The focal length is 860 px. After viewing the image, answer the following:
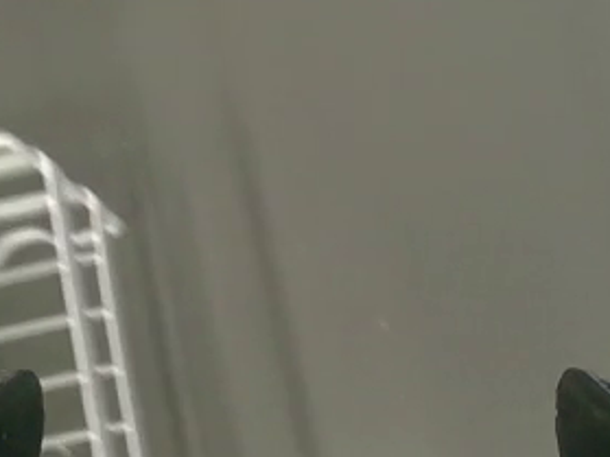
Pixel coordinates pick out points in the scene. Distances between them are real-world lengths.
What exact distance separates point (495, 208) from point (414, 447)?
12.2cm

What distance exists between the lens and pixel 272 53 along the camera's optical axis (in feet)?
1.488

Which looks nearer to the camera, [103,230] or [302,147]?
[103,230]

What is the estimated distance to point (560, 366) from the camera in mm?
401

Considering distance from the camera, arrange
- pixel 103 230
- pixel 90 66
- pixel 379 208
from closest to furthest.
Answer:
pixel 103 230
pixel 379 208
pixel 90 66

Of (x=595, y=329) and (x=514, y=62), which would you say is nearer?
(x=595, y=329)

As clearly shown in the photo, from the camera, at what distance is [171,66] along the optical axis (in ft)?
1.503

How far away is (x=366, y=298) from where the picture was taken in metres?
0.418

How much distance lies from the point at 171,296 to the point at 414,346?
12.3 centimetres

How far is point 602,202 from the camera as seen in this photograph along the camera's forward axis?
1.367 feet

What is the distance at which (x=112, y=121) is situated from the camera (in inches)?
17.89

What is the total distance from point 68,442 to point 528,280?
237mm

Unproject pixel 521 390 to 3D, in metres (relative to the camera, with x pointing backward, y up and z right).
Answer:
(-0.400, -0.077, 0.102)

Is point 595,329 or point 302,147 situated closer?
point 595,329

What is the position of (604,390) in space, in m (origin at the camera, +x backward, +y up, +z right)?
(-0.128, -0.025, 0.046)

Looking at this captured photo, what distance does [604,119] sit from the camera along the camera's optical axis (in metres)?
0.426

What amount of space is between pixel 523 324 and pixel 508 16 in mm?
159

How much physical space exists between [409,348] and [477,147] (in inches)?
4.19

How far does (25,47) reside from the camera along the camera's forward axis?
0.470 m

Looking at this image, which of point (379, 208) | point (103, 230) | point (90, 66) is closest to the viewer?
point (103, 230)

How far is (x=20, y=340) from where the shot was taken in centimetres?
43.2

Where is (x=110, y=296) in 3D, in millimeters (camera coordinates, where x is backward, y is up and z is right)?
(-395, -32, -89)

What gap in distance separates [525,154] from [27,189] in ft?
0.839
